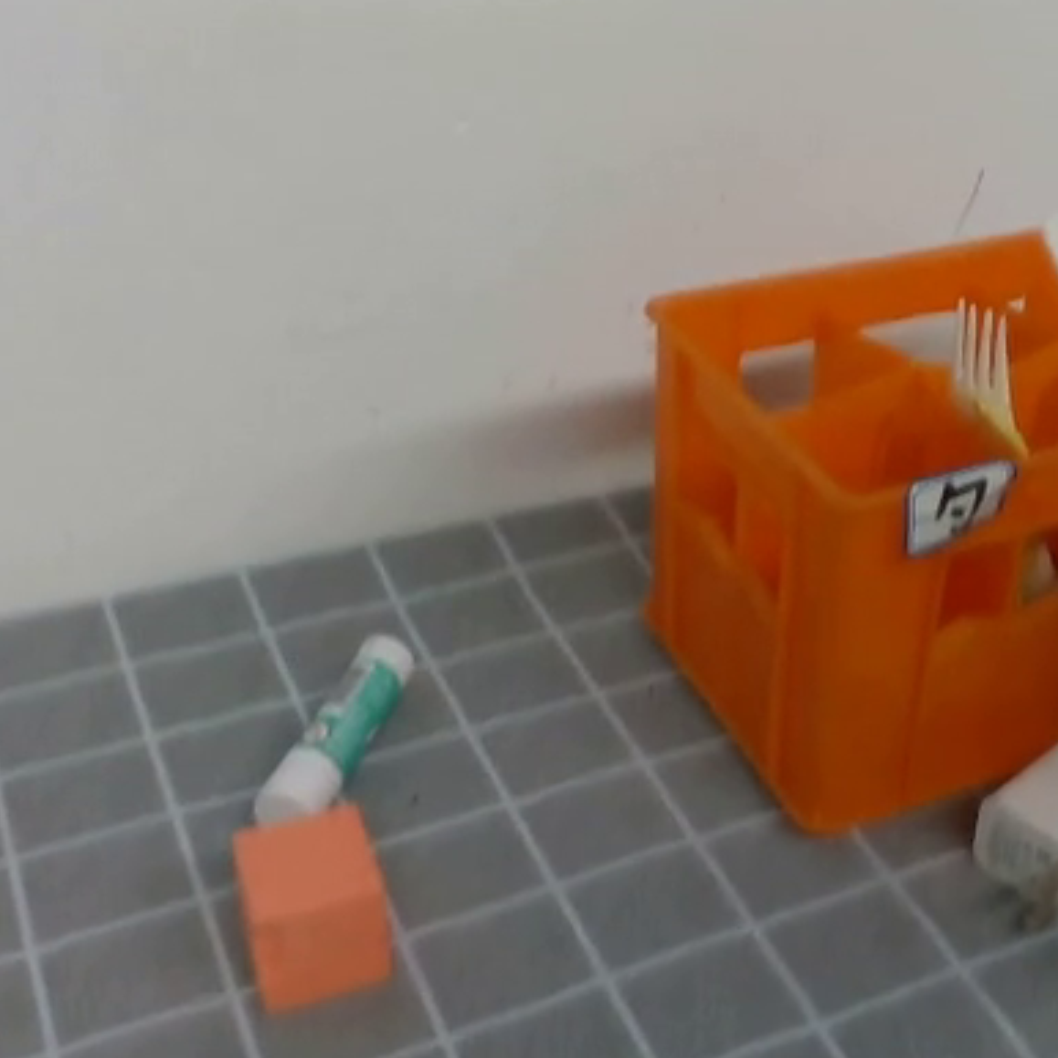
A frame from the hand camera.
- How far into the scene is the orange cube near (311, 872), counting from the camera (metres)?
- Depth: 0.469 metres.
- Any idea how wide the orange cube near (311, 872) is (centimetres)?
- 3.8 centimetres or so.
